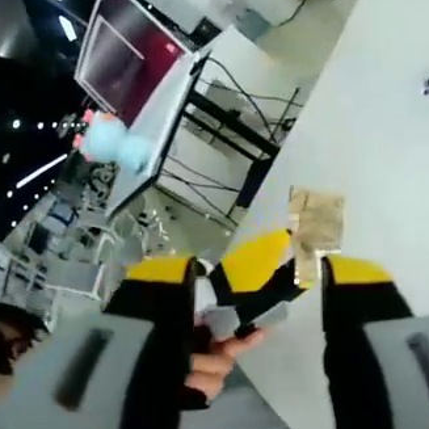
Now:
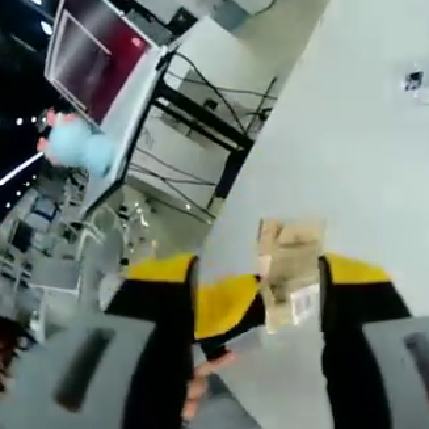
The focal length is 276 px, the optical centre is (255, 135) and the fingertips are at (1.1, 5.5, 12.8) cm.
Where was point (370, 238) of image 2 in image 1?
[389, 230]
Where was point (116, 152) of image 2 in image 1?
[151, 150]
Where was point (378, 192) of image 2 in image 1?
[398, 187]
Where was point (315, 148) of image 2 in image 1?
[341, 149]
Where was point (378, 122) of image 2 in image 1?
[399, 124]
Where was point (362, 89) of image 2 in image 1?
[385, 94]
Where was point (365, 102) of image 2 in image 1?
[387, 106]
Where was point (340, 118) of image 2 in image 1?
[364, 120]
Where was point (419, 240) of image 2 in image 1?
out of view
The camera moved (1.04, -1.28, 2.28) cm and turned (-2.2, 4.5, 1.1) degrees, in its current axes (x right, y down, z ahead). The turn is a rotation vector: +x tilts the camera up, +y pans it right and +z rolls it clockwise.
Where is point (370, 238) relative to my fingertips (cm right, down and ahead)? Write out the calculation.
Same point in image 1: (389, 230)
Lens distortion: noticeable, but triangulation still works here
Corrected for the turn = (389, 230) rotated by (2.2, -4.5, -1.1) degrees = (363, 213)
Shift in y = 213 - 238 = -25 px
Pixels from centre = 213 - 135 = 78 px
Depth = (focal length * move down - pixels from centre * move ahead) / shift = (276 * (-1.28) - 78 * 2.28) / (-25) = (-353.28 - 177.84) / (-25) = -531.12 / (-25) = 21.2 cm
Right of the camera ≈ 10.0 cm
Down from the camera ≈ 8.9 cm
From the fingertips = (right, down, depth) - fingertips = (10.0, 8.9, 21.2) - (1.1, 5.5, 12.8) = (8.9, 3.4, 8.4) cm
Would the fingertips close on that exact spot? no
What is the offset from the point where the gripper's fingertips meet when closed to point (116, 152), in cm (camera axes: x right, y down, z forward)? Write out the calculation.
Same point in image 1: (151, 150)
Lens distortion: too large to triangulate
Depth ≈ 31.7 cm
Right of the camera ≈ -17.7 cm
Down from the camera ≈ 2.2 cm
From the fingertips = (right, down, depth) - fingertips = (-17.7, 2.2, 31.7) - (1.1, 5.5, 12.8) = (-18.8, -3.3, 18.9) cm
Would the fingertips close on that exact spot? no
